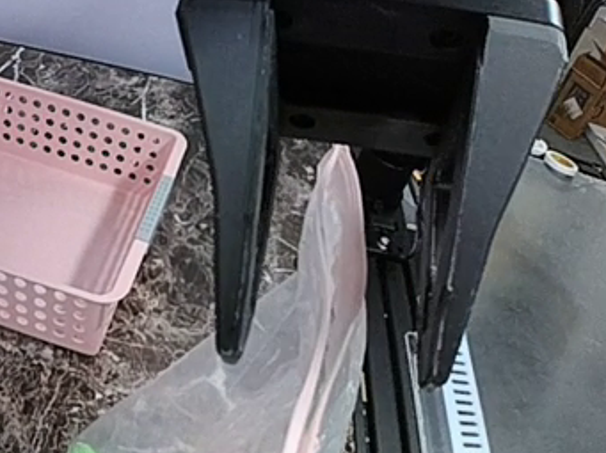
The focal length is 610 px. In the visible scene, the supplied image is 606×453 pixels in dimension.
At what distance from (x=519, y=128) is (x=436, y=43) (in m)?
0.031

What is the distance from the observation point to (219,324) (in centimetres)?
12.6

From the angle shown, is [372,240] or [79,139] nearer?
[79,139]

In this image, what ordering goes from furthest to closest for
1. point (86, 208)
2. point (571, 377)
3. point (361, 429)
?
point (571, 377) → point (86, 208) → point (361, 429)

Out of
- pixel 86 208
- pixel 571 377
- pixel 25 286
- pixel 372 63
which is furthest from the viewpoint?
pixel 571 377

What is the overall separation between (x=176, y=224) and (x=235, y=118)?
45.4 cm

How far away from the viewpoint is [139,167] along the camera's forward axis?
556 millimetres

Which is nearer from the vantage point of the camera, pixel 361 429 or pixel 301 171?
pixel 361 429

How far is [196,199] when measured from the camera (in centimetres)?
60.2

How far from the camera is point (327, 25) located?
0.139 meters

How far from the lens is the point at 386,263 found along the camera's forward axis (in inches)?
24.50

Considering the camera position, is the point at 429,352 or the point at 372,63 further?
the point at 372,63

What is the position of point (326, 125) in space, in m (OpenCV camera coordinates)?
(0.007, -0.029, 0.176)

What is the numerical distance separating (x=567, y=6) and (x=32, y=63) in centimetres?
69.0

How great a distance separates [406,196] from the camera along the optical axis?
0.687 m

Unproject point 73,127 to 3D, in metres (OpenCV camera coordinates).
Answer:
(-0.212, -0.091, 0.532)

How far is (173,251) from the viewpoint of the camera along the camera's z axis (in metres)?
0.542

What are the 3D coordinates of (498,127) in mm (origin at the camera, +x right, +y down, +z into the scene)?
(42, -21, 124)

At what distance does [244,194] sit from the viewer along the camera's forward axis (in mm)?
125

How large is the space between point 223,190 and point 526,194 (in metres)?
0.770

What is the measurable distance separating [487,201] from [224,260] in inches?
2.21

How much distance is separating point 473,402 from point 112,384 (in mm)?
313

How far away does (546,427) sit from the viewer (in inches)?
20.79
